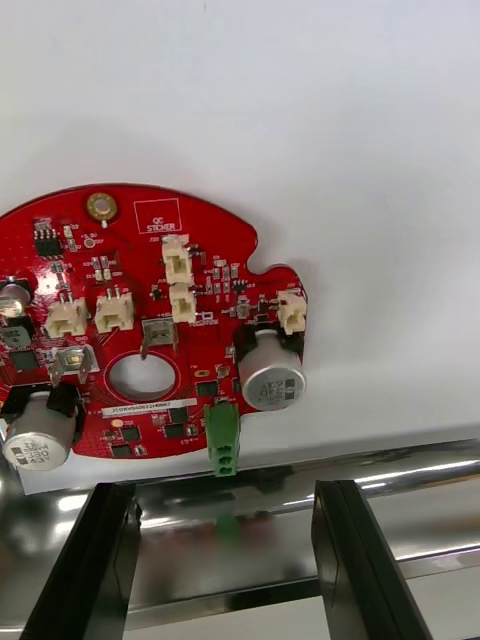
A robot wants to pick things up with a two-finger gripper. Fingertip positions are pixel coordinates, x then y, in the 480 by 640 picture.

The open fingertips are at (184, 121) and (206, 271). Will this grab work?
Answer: No

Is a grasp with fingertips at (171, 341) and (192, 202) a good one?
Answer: Yes

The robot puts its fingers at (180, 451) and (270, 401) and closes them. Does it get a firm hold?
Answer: Yes

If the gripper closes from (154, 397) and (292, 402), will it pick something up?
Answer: No

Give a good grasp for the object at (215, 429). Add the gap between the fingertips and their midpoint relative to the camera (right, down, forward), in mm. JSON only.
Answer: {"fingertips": [[165, 428], [269, 430]], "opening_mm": 32, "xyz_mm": [-4, 36, 121]}

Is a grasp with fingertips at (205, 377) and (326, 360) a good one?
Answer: Yes

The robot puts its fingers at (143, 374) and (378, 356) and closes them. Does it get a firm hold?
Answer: Yes

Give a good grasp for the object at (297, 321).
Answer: [[170, 341], [354, 354]]

